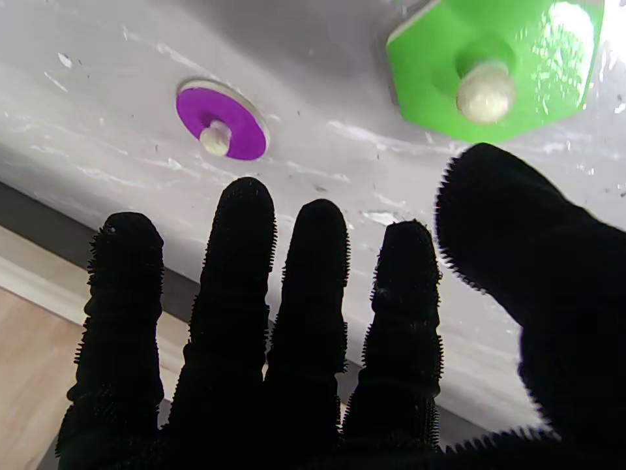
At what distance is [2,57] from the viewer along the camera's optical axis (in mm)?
166

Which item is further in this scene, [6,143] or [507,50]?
[6,143]

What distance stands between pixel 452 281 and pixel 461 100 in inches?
5.50

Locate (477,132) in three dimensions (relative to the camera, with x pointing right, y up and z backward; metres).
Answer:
(0.048, 0.030, -0.111)

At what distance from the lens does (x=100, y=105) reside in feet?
0.57

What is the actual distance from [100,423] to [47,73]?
0.17 meters

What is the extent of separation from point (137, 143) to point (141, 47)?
0.266 feet

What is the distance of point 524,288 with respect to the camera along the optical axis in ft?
0.20

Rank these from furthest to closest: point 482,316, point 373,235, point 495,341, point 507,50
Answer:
point 495,341 → point 482,316 → point 373,235 → point 507,50

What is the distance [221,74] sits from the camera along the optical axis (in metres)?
0.13

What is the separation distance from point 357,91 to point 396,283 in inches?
2.41

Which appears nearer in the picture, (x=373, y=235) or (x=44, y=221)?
(x=373, y=235)

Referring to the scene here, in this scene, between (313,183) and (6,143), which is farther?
(6,143)

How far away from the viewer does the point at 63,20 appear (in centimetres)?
13.0

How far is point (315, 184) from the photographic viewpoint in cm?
17.2

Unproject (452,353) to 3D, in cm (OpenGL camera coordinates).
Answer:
(12.9, -11.0, -34.3)

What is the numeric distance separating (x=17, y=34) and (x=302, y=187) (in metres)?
0.15

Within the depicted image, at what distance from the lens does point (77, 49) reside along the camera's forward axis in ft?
0.47

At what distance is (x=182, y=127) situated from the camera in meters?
0.17

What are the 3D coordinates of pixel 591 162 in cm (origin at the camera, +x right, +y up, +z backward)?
(8.0, 2.1, -11.1)

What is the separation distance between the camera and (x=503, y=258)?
64mm

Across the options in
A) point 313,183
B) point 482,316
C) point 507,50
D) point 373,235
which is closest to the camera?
point 507,50
